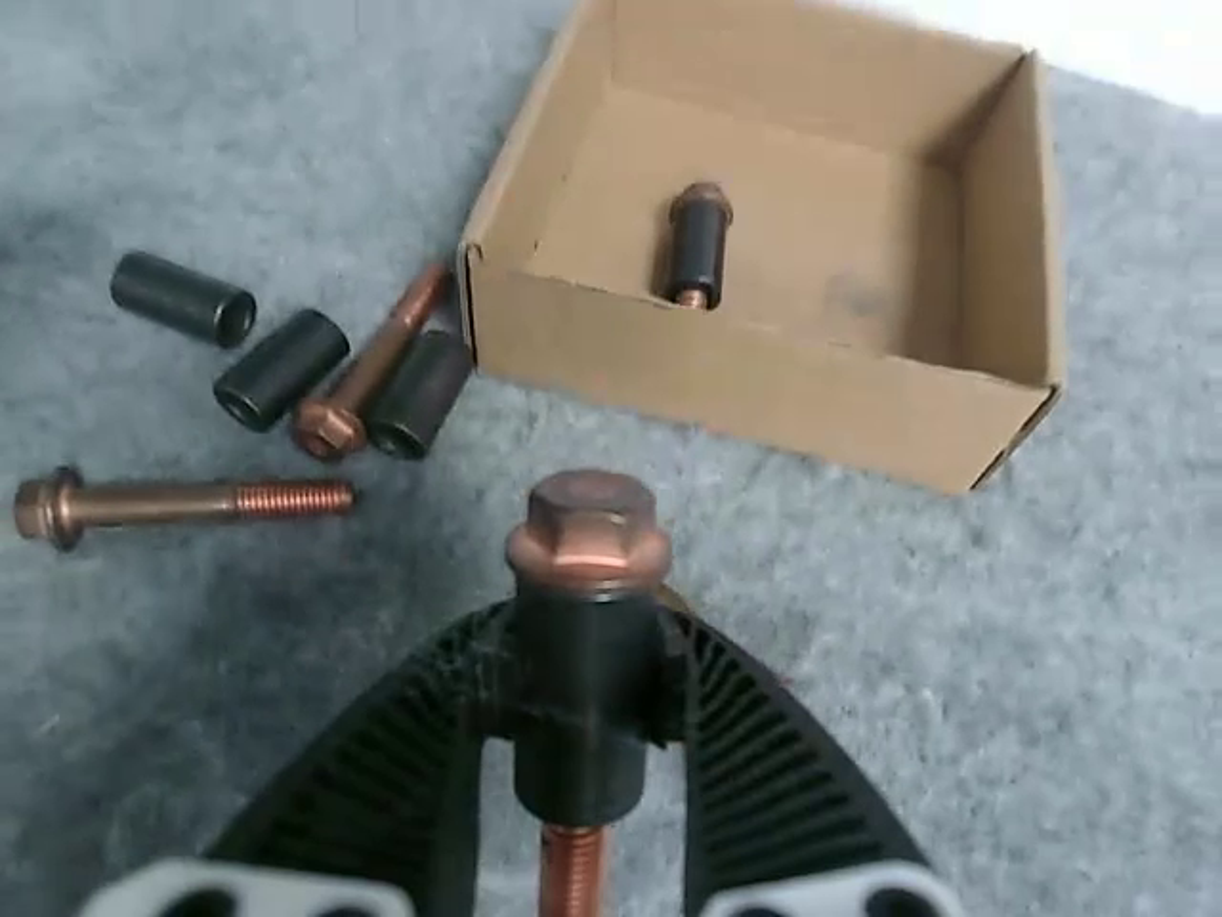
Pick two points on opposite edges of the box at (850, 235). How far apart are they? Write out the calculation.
Physical size: about 15.0 cm
Endpoints: (504, 149), (1056, 287)
Apparent size = sqrt((1056 - 504)^2 + (287 - 149)^2) = 569 px
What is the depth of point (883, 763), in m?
0.206
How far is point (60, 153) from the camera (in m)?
0.280
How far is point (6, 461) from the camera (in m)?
0.220
